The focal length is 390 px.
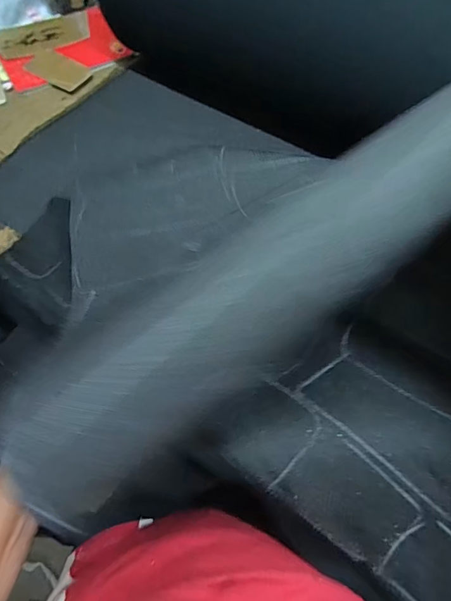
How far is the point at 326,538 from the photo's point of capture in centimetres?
30.8

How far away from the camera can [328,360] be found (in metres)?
0.359

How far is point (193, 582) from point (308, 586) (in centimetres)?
8.3

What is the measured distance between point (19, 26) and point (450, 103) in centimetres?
77.0

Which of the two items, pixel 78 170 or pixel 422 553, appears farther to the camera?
pixel 78 170

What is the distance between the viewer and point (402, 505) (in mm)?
311

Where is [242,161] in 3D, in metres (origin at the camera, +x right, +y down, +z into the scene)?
(0.022, -0.174, 0.489)

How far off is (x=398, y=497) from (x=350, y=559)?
6.4cm

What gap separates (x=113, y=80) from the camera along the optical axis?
24.70 inches

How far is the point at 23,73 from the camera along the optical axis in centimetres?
61.2

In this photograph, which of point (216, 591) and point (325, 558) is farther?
point (325, 558)

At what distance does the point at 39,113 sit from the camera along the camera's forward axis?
0.587 meters

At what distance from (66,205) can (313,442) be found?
370 millimetres

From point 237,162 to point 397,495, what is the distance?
392mm

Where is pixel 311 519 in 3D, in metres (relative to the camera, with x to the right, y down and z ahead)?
(0.066, 0.170, 0.301)

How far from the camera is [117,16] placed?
539 millimetres

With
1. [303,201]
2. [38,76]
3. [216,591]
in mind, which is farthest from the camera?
[38,76]

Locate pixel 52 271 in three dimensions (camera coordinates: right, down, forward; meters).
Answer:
(-0.208, -0.036, 0.470)

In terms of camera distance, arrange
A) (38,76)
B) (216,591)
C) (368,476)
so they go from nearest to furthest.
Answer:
(216,591), (368,476), (38,76)

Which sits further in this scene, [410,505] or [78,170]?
[78,170]

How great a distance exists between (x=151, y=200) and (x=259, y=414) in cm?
28.1

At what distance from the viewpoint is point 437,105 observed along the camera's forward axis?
6.94 inches

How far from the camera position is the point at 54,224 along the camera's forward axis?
469 mm
